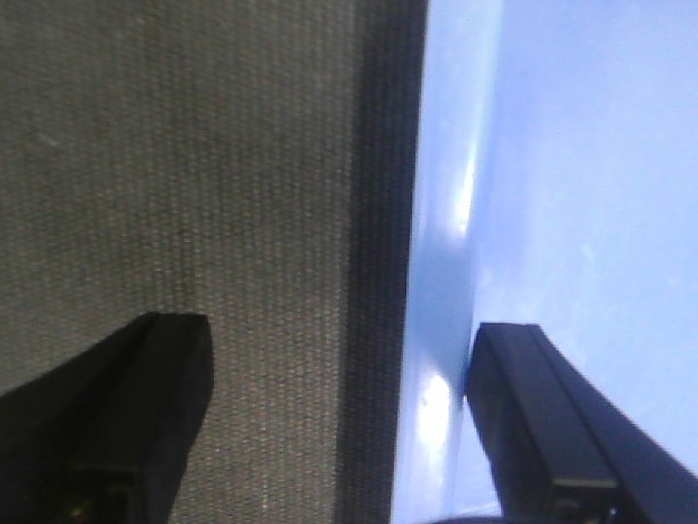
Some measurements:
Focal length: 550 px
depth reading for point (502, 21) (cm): 13.9
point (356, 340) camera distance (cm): 16.4
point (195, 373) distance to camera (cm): 10.7
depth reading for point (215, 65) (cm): 13.8
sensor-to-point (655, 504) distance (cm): 6.8
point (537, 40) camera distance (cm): 14.1
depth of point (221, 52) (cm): 13.7
